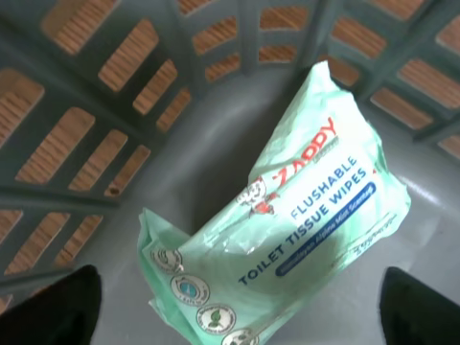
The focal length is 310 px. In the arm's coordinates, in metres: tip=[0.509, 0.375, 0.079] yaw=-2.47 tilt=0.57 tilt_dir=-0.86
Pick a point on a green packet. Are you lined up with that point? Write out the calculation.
Green packet: pixel (234, 276)
Going straight down, the gripper lands at: (234, 274)
Gap right in the image ≈ 0.000 m
Gap up in the image ≈ 0.000 m
Image right, in the arm's axes = (cos(yaw), sin(yaw)) = (cos(-2.47), sin(-2.47)) = (-0.783, -0.622)
Image up, in the arm's axes = (-sin(yaw), cos(yaw)) = (0.622, -0.783)
Move = gap right * image right + gap up * image up = 0.000 * (-0.783, -0.622) + 0.000 * (0.622, -0.783) = (0.000, 0.000) m
Goal = tip + move = (0.509, 0.375) + (0.000, 0.000) = (0.509, 0.375) m
Length of the move = sqrt(0.000^2 + 0.000^2) = 0.000 m
Lined up (within 0.02 m)? 0.000 < 0.02, so yes
